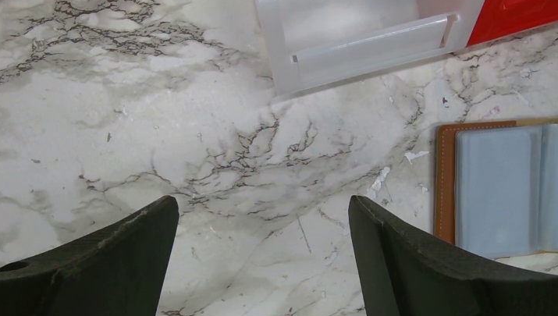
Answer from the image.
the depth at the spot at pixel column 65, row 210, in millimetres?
245 mm.
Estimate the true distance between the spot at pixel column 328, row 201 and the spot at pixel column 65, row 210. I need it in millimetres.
192 mm.
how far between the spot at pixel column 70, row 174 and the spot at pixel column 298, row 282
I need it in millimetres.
185 mm.
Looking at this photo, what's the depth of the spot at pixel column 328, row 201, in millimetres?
249 mm.
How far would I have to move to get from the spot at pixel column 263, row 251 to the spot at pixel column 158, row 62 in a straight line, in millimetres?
155 mm.
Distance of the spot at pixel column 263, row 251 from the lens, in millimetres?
253 mm.
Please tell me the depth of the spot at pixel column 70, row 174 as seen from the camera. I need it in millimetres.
242 mm.
